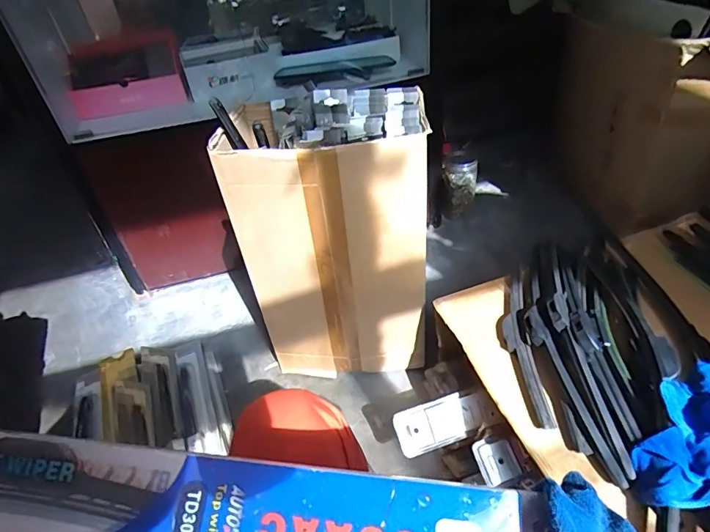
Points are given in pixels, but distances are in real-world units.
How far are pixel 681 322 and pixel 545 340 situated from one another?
0.788ft

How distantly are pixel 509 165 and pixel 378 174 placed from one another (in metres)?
1.088

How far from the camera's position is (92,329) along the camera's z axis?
123.7 cm

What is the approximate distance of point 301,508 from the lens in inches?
9.32

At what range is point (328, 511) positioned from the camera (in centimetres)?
23.5

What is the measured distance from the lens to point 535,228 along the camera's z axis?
132.7 cm

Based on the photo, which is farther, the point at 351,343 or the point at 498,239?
the point at 498,239

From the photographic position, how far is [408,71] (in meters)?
1.125

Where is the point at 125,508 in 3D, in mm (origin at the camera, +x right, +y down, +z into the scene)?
(-135, 142, 263)

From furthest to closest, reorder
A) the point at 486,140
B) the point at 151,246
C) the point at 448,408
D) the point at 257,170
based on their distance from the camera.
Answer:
the point at 486,140
the point at 151,246
the point at 448,408
the point at 257,170

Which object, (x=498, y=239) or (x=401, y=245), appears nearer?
(x=401, y=245)

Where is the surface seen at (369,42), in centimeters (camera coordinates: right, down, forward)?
(3.8, -58.9, 118.7)

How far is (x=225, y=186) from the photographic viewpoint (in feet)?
2.311

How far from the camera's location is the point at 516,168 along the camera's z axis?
63.12 inches

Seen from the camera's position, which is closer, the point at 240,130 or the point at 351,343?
the point at 240,130

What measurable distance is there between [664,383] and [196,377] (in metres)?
0.876

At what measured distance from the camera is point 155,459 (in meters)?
0.285

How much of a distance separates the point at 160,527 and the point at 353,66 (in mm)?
1215

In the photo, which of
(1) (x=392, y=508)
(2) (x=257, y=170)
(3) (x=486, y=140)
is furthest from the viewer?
(3) (x=486, y=140)

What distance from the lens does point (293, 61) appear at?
1.157 meters

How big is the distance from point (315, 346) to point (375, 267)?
258mm

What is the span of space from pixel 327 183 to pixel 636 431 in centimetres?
52.9

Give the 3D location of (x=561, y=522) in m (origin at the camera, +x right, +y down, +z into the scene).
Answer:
(0.096, 0.119, 0.208)
